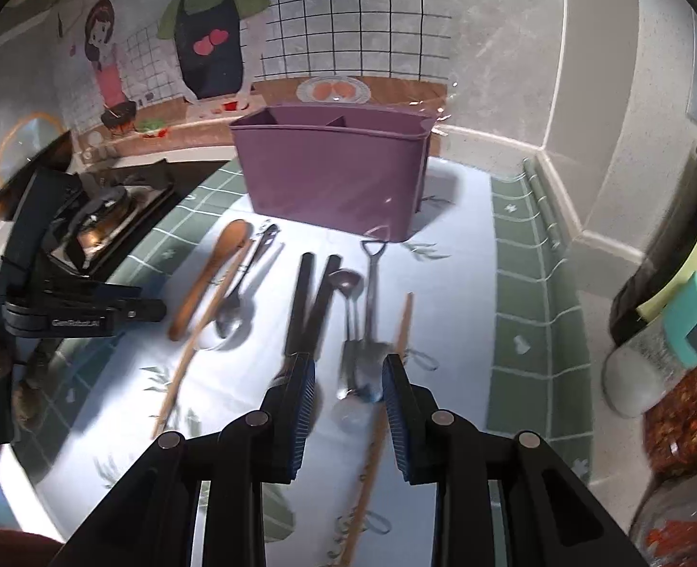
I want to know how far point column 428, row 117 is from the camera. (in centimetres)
The camera sees point column 428, row 117 at a depth of 23.7 cm.
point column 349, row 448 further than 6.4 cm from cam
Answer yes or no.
Yes.
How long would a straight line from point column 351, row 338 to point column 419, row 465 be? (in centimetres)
Measured point to point, point column 351, row 338 and point column 419, row 465 are 14.6 cm apart.
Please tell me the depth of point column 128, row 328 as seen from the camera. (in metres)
The camera sees point column 128, row 328 at a depth of 0.216 m.
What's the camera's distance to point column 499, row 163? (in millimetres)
The depth of point column 499, row 163 is 352 mm.
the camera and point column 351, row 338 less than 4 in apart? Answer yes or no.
No.
